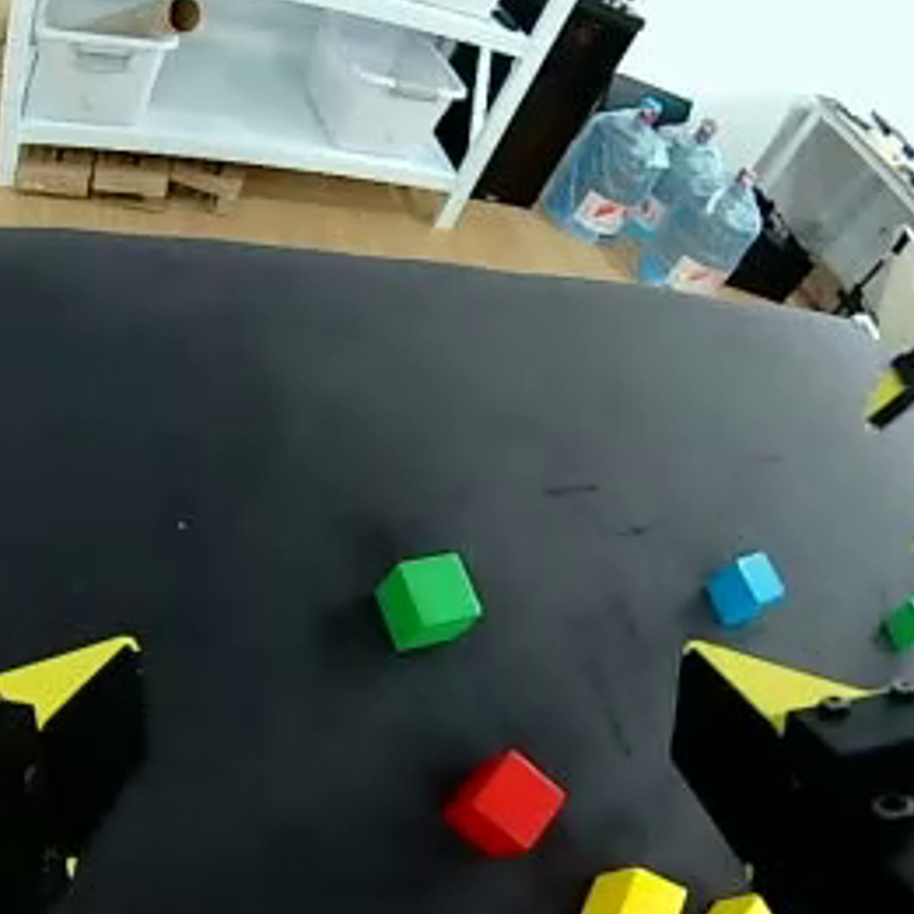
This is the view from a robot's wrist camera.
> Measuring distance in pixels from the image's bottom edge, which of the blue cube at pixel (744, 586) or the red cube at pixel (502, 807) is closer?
the red cube
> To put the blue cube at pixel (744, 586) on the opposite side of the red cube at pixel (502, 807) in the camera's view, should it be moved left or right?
left
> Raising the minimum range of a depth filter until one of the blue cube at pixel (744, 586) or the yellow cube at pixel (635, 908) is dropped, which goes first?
the yellow cube
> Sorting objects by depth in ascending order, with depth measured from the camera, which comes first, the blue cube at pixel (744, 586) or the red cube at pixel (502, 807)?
the red cube
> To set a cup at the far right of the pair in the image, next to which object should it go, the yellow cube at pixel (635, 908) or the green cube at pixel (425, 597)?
the yellow cube
